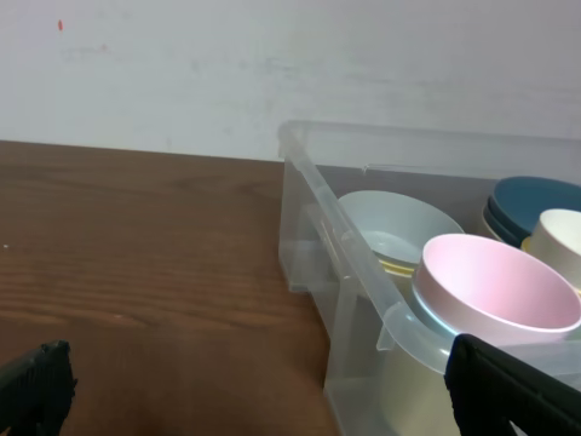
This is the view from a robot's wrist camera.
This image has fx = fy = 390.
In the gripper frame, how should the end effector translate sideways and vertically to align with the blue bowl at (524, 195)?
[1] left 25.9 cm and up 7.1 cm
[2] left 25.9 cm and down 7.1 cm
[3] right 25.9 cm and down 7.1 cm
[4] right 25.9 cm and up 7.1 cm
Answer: 3
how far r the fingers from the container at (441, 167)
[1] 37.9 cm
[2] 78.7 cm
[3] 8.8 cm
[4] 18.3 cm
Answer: 1
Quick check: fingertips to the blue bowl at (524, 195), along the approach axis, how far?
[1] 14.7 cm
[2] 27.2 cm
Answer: 2
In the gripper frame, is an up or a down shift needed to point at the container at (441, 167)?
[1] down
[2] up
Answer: 1
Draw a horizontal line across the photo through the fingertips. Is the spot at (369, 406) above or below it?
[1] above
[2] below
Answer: 2
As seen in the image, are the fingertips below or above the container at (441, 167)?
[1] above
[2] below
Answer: 2
